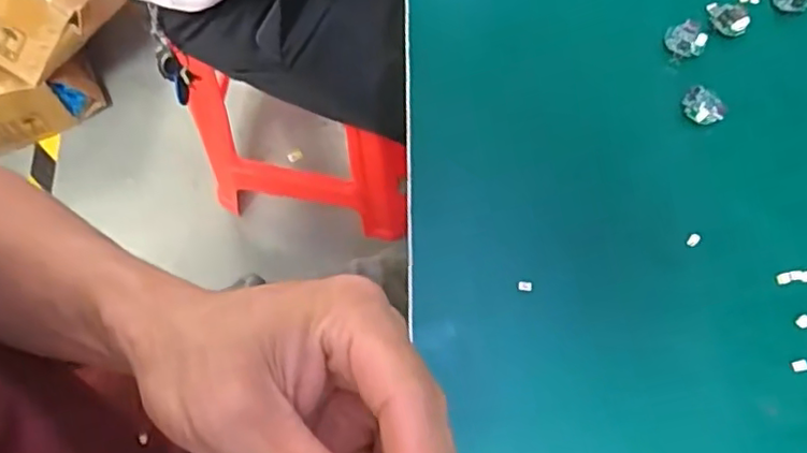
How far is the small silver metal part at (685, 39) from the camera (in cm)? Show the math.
Edges: (663, 39), (708, 39)
Physical size ≈ 2.8 cm
Size in pixels = 708 − 663 = 45 px
Focal length ≈ 640 px
Distance from the camera = focal length × physical size ÷ size in pixels = 640 × 2.8 ÷ 45 = 39.8 cm
